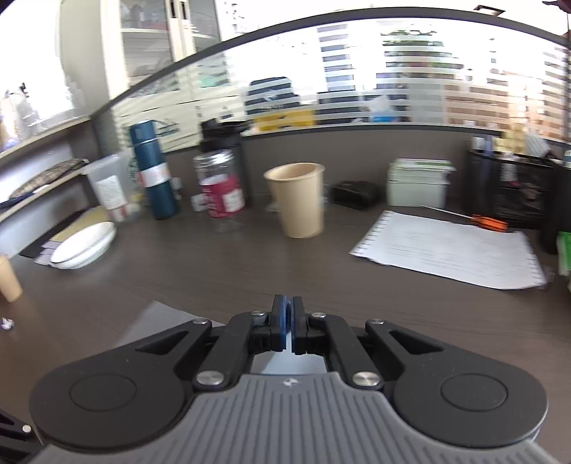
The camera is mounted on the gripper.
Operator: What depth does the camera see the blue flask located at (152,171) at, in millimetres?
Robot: 510 mm.
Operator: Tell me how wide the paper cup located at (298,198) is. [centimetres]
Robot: 7.2 cm.
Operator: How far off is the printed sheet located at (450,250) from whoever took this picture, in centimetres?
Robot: 29.1 cm.
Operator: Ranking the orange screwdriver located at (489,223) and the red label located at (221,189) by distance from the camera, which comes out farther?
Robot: The red label.
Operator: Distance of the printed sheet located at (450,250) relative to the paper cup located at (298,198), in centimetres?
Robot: 21.1 cm.
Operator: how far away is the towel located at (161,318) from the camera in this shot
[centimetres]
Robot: 27.5 cm.
